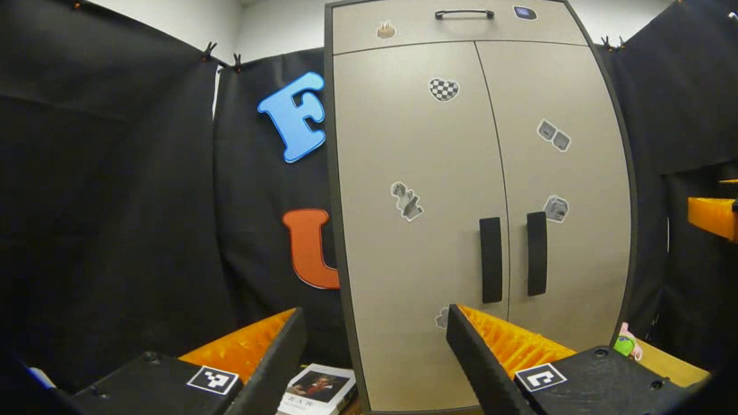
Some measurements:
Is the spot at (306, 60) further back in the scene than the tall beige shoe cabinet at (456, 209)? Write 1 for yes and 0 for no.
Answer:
1
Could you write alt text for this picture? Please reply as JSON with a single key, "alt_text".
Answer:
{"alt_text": "A tall beige cabinet decorated with stickers stands in front of black cloth, with two black and orange gripper parts in the foreground."}
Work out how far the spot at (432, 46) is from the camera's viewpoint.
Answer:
About 41.2 cm.
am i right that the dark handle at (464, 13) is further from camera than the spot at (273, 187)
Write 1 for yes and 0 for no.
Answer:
0
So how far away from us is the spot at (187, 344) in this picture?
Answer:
About 77.7 cm.
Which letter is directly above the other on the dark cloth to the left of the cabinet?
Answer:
The blue letter F is above the red-orange letter U.
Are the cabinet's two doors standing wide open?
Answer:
No, both of the cabinet's doors are closed.
